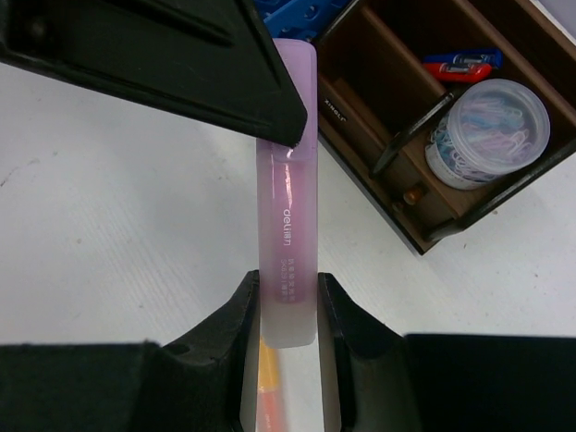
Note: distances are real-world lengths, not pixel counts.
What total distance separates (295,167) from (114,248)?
0.272 metres

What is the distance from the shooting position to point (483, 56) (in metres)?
0.246

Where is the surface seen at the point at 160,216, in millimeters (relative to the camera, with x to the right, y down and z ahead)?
(-122, 1, 348)

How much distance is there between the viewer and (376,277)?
33.9cm

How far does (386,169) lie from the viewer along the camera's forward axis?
0.318 m

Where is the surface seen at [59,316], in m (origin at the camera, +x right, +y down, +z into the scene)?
(-0.207, 0.091, 0.328)

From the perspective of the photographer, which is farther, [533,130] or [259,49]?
[533,130]

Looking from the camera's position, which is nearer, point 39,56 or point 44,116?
point 39,56

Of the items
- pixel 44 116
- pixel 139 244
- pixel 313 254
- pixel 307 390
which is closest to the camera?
pixel 313 254

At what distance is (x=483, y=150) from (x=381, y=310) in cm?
17.1

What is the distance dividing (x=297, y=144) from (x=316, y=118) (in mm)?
18

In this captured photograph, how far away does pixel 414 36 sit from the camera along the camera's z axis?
0.293m

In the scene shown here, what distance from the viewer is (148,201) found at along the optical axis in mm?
351

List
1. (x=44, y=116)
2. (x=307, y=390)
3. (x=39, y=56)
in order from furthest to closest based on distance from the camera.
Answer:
(x=44, y=116) > (x=307, y=390) > (x=39, y=56)

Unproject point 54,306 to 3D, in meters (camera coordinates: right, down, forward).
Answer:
(-0.213, 0.082, 0.330)

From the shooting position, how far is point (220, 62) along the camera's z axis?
102 mm

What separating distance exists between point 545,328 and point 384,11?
0.318 metres

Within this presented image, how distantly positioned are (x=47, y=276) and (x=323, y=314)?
1.063ft

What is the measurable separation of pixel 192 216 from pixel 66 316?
144 millimetres

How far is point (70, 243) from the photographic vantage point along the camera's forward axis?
13.44 inches

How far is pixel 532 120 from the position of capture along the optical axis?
0.742 ft

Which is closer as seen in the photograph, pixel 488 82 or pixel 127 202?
pixel 488 82

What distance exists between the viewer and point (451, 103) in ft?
0.835
